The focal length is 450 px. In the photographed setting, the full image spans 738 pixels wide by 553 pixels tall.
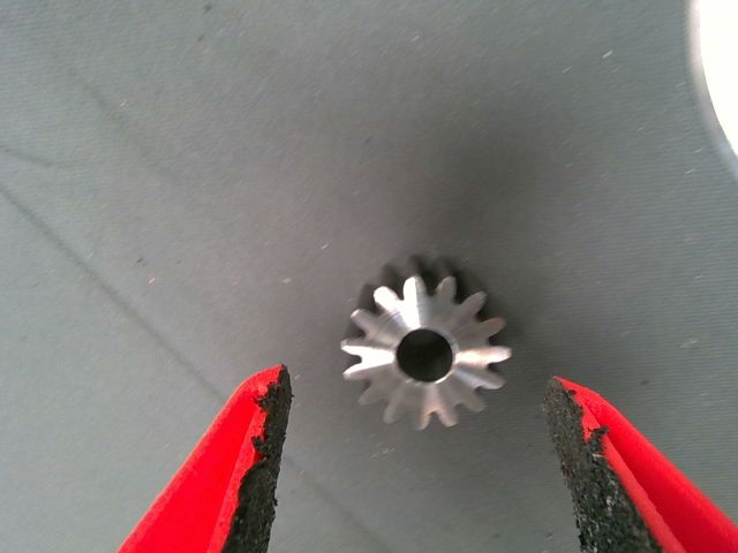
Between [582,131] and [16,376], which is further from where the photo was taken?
[16,376]

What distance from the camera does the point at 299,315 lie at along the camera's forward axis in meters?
0.138

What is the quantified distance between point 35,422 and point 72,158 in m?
0.093

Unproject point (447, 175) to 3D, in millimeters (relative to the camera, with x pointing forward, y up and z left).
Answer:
(125, 29, -20)

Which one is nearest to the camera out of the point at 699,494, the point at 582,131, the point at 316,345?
the point at 699,494

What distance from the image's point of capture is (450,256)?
0.130 m

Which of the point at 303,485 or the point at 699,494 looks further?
the point at 303,485

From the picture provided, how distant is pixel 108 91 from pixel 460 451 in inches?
5.93

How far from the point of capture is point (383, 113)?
12.2cm

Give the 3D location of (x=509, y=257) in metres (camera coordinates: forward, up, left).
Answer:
(0.129, 0.007, -0.038)

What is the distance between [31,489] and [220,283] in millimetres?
109

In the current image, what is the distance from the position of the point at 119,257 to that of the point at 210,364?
4.3cm

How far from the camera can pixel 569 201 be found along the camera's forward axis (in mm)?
125

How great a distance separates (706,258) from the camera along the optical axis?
4.95 inches

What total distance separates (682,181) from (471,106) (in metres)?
0.061

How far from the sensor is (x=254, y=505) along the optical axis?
0.068 meters

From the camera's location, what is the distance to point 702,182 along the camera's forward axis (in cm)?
12.1

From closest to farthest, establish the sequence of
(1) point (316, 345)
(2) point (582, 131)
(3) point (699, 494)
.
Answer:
(3) point (699, 494) < (2) point (582, 131) < (1) point (316, 345)

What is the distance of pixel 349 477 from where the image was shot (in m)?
0.151

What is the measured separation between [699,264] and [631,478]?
0.282ft

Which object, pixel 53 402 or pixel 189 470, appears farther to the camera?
pixel 53 402

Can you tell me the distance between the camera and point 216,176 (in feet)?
0.423

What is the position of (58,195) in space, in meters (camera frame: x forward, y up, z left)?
(0.133, 0.026, 0.095)
